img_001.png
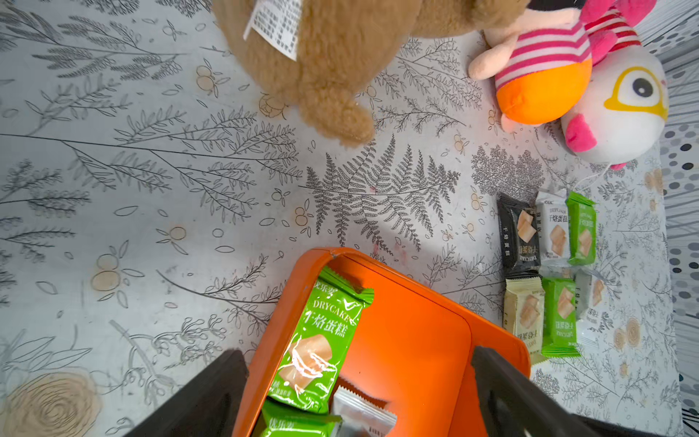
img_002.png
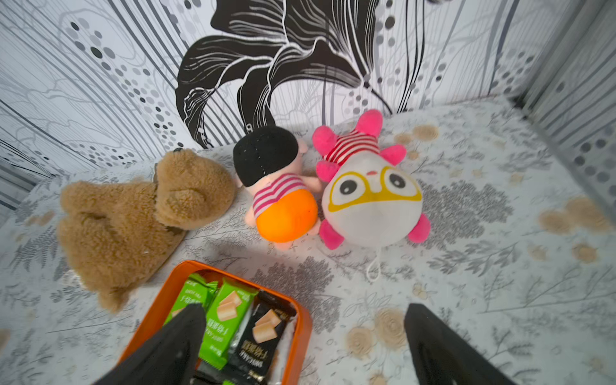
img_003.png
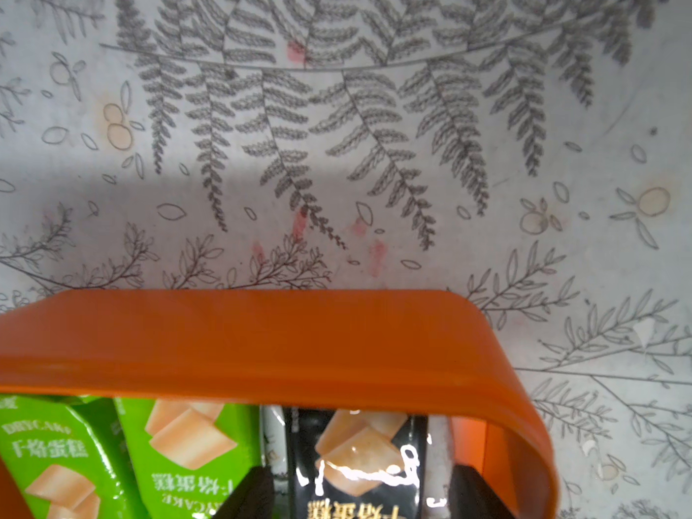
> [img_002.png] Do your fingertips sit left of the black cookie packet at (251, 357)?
No
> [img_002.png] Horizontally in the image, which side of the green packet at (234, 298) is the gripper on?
Right
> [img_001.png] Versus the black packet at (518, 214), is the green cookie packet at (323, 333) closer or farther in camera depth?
Closer
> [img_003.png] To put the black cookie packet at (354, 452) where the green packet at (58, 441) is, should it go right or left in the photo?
Left
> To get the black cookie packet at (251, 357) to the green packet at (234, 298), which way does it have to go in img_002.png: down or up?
Up
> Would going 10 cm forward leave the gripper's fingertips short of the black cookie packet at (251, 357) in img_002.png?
No
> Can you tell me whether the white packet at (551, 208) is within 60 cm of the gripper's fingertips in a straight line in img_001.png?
Yes
